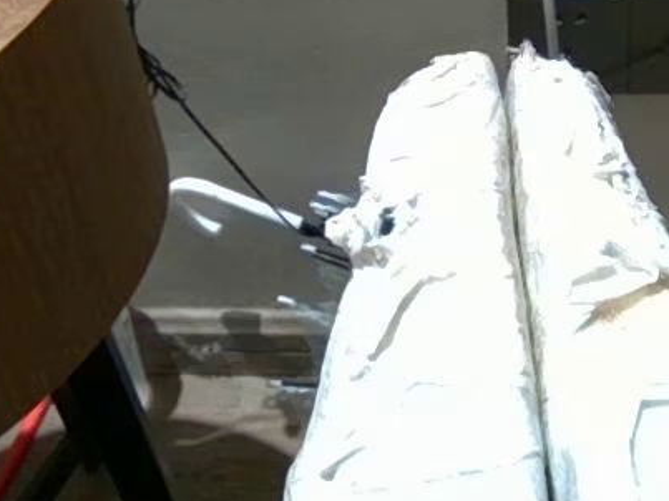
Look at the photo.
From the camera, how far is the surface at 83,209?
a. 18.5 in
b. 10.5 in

a

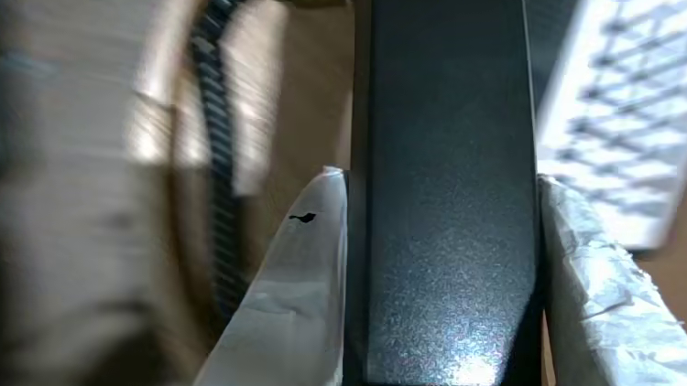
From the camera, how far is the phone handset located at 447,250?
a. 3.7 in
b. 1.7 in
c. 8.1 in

a

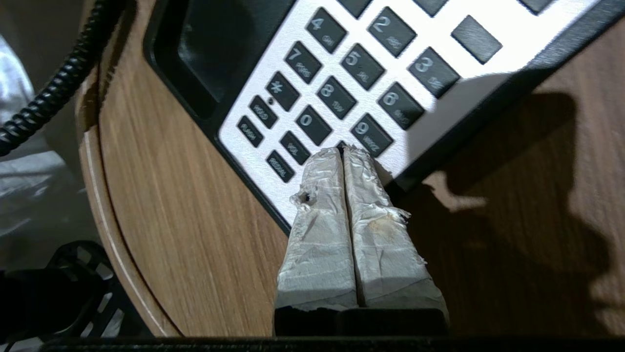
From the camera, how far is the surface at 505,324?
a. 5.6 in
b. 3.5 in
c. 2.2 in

a

